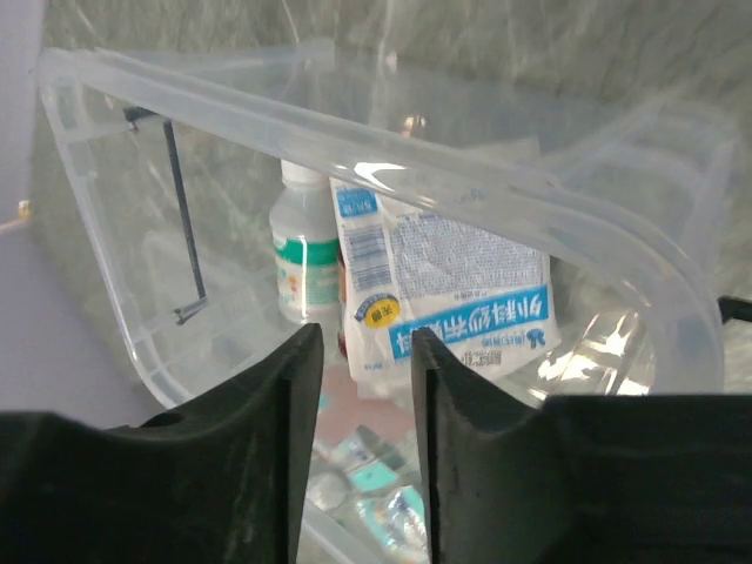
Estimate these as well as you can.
1. If the blue-and-white packet at pixel (458, 306) were pushed straight toward the white bottle at pixel (303, 252), which way would it move from the camera's view, left or right?
Left
2. Which direction, right or left, in the image should the blue-and-white packet at pixel (458, 306) be carried to place it onto the white bottle at pixel (303, 252)?
Left
